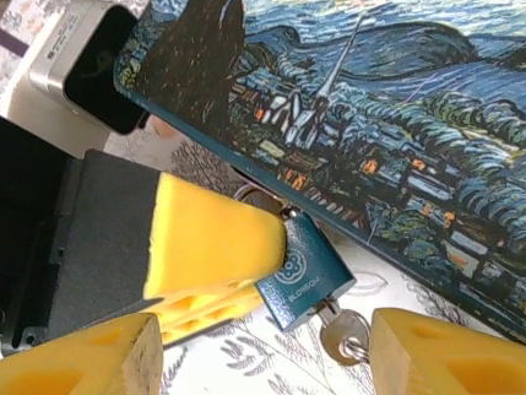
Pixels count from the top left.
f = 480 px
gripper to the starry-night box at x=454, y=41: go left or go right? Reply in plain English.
Right, judging by the image.
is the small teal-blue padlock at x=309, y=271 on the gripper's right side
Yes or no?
yes
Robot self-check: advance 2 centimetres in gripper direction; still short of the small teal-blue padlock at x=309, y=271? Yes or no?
yes
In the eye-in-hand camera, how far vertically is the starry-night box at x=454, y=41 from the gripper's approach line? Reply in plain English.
Around 5.2 centimetres up, I think.
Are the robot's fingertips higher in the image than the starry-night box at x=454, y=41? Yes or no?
No.
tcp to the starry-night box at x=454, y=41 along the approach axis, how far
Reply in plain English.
About 2.4 centimetres.
